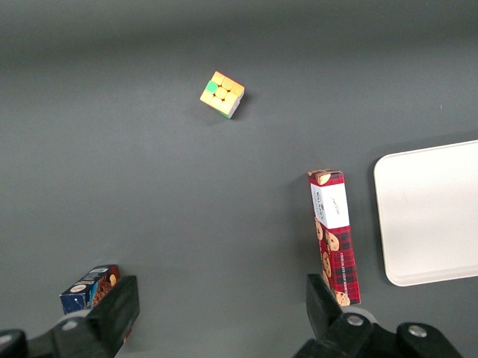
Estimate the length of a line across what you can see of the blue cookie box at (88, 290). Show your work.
Actual span ≈ 12.3 cm
Edges: (63, 311), (117, 268)
Span in the image = √((117 − 63)² + (311 − 268)²) = 69 px
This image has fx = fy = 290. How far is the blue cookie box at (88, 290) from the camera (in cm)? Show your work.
Depth = focal length × actual span / span in the image = 290 × 12.3 / 69 = 51.7 cm
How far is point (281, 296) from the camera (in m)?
0.593
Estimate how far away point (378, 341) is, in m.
0.098
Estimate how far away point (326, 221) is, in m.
0.487
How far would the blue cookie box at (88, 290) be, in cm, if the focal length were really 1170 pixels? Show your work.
Depth = focal length × actual span / span in the image = 1170 × 12.3 / 69 = 208.6 cm
